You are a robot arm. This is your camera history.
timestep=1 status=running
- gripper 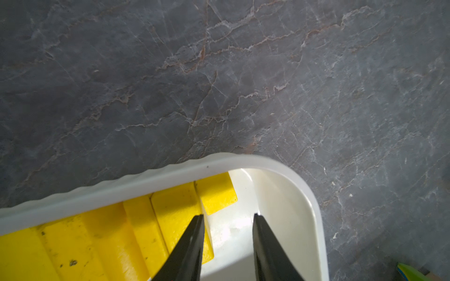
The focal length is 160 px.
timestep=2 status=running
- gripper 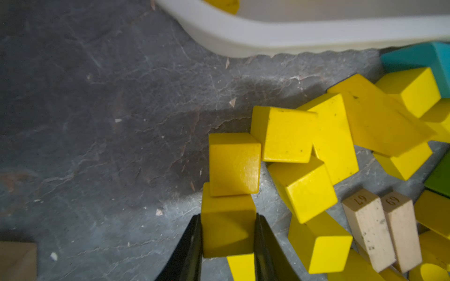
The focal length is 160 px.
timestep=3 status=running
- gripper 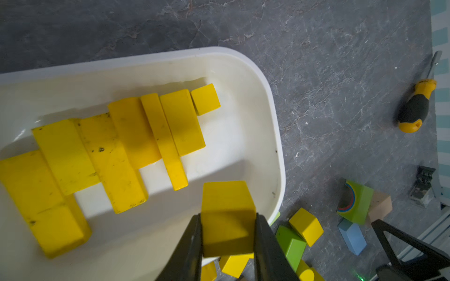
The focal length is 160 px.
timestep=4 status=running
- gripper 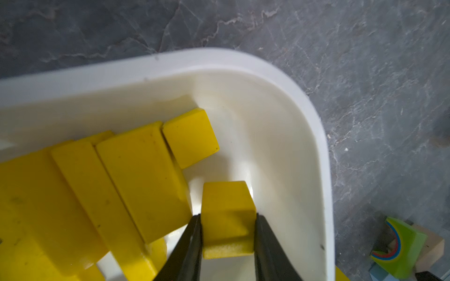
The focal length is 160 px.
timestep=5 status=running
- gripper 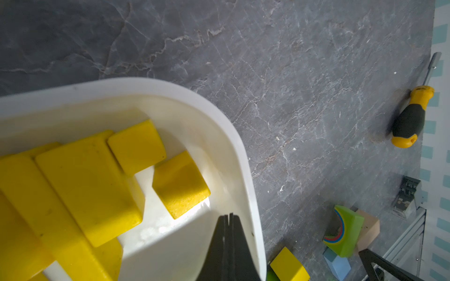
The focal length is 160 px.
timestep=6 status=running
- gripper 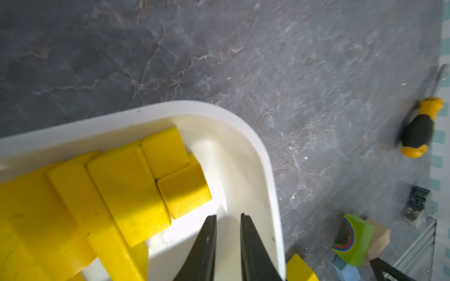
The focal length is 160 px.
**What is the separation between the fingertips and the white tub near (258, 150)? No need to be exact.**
2 in

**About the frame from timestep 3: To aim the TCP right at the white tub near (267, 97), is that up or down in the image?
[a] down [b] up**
[b] up

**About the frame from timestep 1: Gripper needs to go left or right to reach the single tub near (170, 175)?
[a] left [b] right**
[a] left

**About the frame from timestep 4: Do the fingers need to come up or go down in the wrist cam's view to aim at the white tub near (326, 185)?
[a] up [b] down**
[a] up

